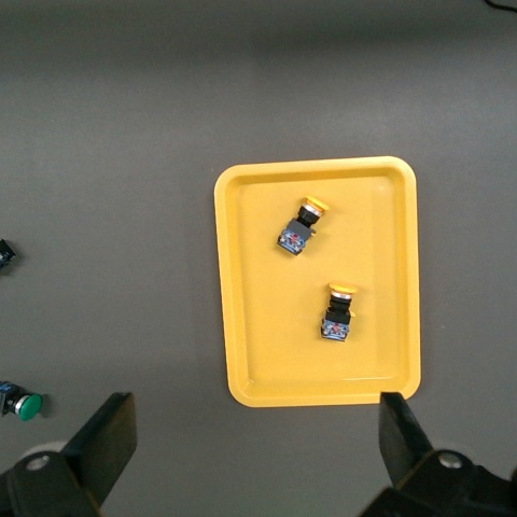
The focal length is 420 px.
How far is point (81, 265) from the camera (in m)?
0.61
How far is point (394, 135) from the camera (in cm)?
56.5
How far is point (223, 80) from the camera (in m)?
0.57
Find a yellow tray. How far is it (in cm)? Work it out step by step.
Pixel: (363, 247)
Opposite edges: (313, 160), (326, 404)
Apparent span = sqrt((326 - 313)**2 + (404 - 160)**2) = 244 px
Real span ~ 33.6 cm
Depth = focal length * real span / apparent span = 420 * 33.6 / 244 = 57.8 cm
